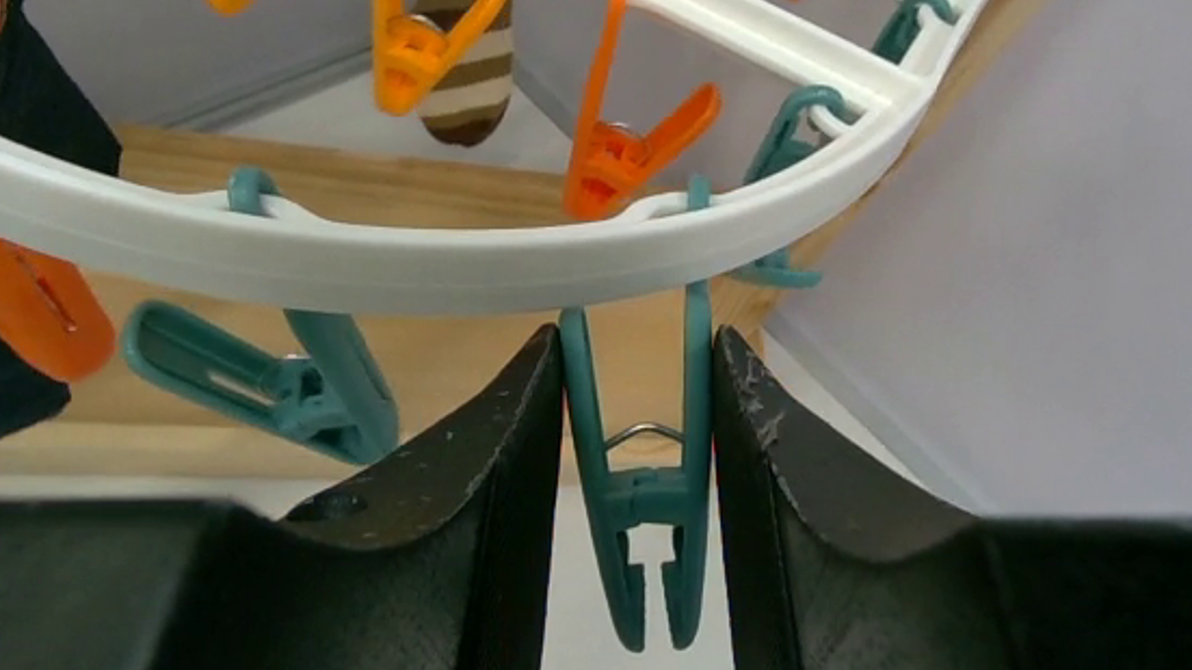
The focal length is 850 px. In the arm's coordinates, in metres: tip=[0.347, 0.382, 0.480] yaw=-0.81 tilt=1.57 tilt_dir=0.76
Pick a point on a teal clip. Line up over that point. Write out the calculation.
Teal clip: at (639, 500)
Going straight down, the gripper lands at: (638, 342)
Error right in the picture: about 0.001 m
Error up in the picture: about -0.028 m
Picture right, in the arm's axes = (cos(yaw), sin(yaw)) = (cos(-0.81), sin(-0.81)) = (0.689, -0.724)
Picture up, in the arm's axes = (-sin(yaw), cos(yaw)) = (0.724, 0.689)
Move = error right * picture right + error up * picture up = 0.001 * (0.689, -0.724) + (-0.028) * (0.724, 0.689) = (-0.020, -0.020) m
Target = tip + move = (0.347, 0.382) + (-0.020, -0.020) = (0.327, 0.362) m
Distance to move = sqrt((-0.020)^2 + (-0.020)^2) = 0.028 m
Lined up already (within 0.02 m)? 0.028 >= 0.02, so no
